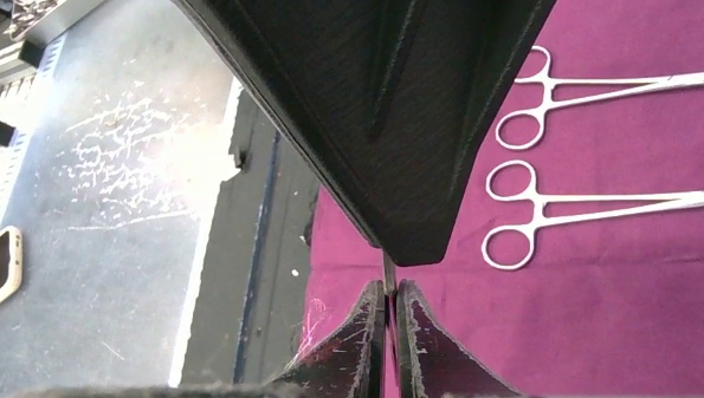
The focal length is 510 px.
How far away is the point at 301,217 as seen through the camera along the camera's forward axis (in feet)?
1.276

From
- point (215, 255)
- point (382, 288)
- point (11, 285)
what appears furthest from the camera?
point (11, 285)

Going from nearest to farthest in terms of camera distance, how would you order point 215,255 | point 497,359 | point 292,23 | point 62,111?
point 292,23
point 497,359
point 215,255
point 62,111

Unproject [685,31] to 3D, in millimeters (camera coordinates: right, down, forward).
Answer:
(193, -98, 280)

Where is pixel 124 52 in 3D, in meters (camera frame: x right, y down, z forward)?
(-0.261, -0.169, 0.630)

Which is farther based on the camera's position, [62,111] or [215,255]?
[62,111]

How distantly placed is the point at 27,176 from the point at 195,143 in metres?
0.284

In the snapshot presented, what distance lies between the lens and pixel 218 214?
0.435m

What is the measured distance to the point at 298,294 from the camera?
0.364 meters

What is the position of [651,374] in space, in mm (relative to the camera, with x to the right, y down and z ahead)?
(144, 85, 228)

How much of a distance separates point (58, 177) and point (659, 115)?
597 millimetres

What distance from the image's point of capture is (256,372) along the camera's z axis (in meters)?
0.360

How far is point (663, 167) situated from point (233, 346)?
0.304 metres

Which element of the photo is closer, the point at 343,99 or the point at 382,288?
the point at 343,99

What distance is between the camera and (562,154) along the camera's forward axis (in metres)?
0.295

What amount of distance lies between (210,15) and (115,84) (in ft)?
1.981

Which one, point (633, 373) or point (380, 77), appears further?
point (633, 373)

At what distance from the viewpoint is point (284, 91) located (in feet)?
0.267

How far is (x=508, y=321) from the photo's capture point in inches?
10.85

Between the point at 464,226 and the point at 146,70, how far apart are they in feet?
1.414

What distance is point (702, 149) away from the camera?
25.2cm

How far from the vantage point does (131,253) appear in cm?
48.0

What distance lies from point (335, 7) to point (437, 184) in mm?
41
